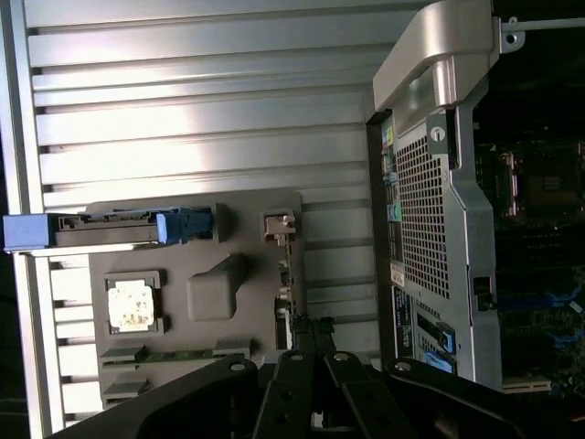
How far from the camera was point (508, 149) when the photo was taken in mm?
350

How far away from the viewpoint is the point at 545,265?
352mm

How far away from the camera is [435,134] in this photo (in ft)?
0.710

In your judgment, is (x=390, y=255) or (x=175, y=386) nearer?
(x=175, y=386)

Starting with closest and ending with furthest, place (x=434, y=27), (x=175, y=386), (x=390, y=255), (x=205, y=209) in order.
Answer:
(x=175, y=386)
(x=434, y=27)
(x=205, y=209)
(x=390, y=255)

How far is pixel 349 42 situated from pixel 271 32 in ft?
0.260

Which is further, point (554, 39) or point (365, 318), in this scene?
point (365, 318)

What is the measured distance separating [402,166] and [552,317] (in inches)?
8.97

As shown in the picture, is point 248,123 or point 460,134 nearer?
point 460,134

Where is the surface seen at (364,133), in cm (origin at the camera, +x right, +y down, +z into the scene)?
(7.4, -9.1, 36.5)

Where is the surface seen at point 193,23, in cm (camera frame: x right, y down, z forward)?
(-10.0, -20.3, 36.2)

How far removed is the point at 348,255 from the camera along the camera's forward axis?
1.211 ft

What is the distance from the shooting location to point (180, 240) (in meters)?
0.231

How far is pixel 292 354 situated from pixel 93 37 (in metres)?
0.396

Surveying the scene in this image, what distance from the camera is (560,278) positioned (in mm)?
354

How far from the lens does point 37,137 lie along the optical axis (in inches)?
14.39

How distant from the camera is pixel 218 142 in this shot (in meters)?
0.365

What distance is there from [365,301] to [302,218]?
10.7 cm

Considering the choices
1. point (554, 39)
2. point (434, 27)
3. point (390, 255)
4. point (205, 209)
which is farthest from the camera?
point (390, 255)

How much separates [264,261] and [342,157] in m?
0.131

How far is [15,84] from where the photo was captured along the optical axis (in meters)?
0.363

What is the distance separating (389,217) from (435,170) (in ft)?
0.362

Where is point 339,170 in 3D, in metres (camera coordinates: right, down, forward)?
(0.049, -0.054, 0.367)
